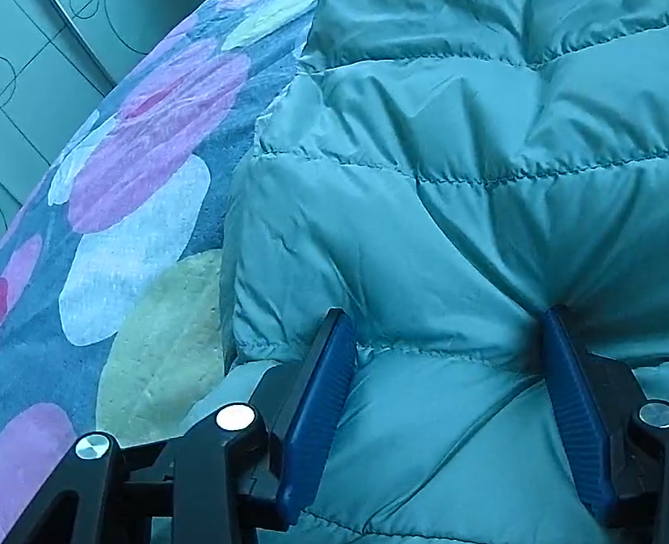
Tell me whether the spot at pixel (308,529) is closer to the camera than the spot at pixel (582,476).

No

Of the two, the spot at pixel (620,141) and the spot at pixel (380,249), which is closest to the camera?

The spot at pixel (620,141)

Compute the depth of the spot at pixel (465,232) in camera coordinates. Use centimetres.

Roughly 11 cm

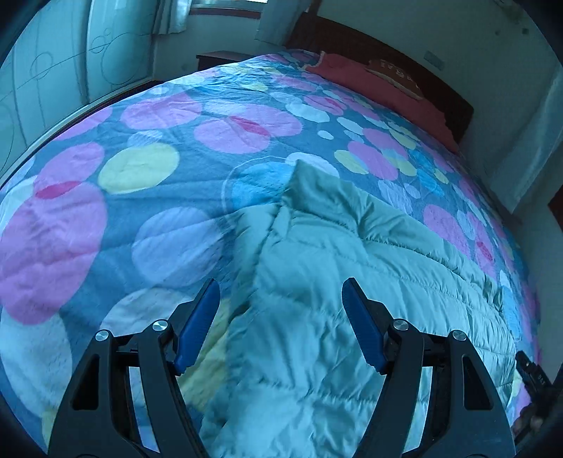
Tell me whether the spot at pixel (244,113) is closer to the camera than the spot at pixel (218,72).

Yes

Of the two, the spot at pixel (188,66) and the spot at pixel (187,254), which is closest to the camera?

The spot at pixel (187,254)

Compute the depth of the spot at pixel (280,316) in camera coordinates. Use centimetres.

Roughly 13 cm

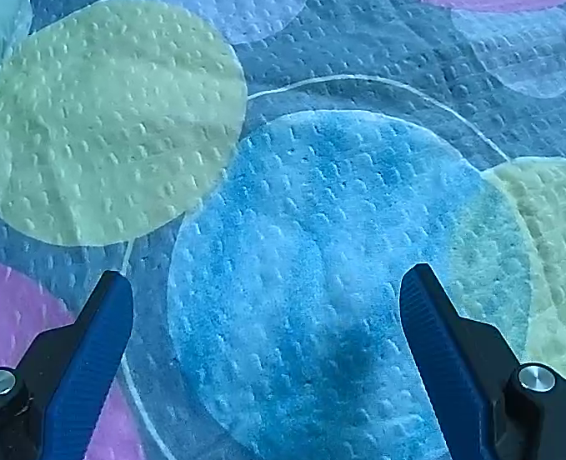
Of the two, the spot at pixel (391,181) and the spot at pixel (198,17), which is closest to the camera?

The spot at pixel (391,181)

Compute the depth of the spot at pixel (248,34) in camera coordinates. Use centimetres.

Roughly 18 cm

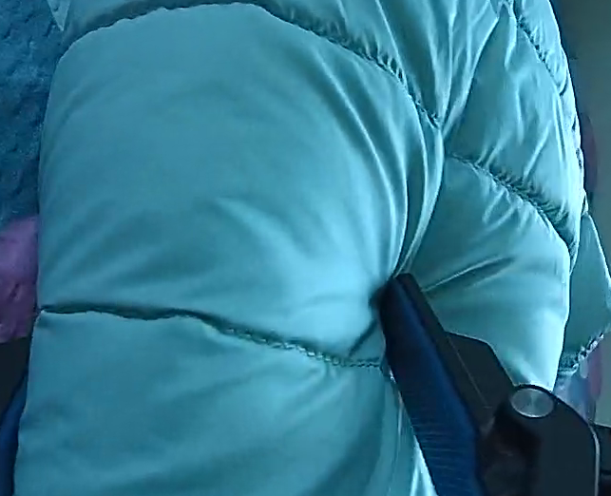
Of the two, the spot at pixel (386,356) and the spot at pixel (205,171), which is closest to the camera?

The spot at pixel (205,171)

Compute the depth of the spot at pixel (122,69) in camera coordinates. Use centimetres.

Roughly 9 cm

